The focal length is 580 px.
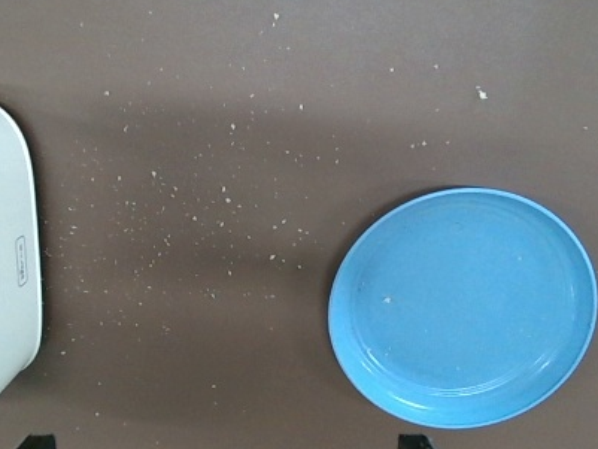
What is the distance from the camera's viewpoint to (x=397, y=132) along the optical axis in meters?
0.423

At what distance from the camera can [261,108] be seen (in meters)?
0.417

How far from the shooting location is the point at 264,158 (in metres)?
0.428

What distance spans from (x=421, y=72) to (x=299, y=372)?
0.255m

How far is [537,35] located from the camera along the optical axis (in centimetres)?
40.3

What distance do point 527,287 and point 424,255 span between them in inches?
3.26

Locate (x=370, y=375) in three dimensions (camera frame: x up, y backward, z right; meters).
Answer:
(-0.121, -0.466, 0.057)

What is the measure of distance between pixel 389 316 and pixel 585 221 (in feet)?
0.530

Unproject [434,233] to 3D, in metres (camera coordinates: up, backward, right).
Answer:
(-0.007, -0.438, 0.101)

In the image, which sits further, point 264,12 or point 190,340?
point 190,340

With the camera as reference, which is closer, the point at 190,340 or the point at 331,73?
the point at 331,73

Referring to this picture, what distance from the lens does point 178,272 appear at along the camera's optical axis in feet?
1.493

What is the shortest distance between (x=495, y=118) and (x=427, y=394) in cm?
22.3

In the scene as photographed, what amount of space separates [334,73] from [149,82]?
133mm

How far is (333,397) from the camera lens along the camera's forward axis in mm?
488

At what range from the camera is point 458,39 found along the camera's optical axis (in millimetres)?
404

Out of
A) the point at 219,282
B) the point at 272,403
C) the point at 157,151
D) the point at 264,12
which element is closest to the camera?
the point at 264,12

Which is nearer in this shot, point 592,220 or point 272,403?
point 592,220

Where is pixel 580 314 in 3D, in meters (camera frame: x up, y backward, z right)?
(-0.068, -0.446, 0.212)

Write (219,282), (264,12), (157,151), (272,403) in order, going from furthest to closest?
(272,403) → (219,282) → (157,151) → (264,12)

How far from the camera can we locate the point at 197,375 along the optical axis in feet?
1.582

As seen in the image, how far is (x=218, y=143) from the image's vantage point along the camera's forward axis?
425mm

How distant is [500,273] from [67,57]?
1.174 ft
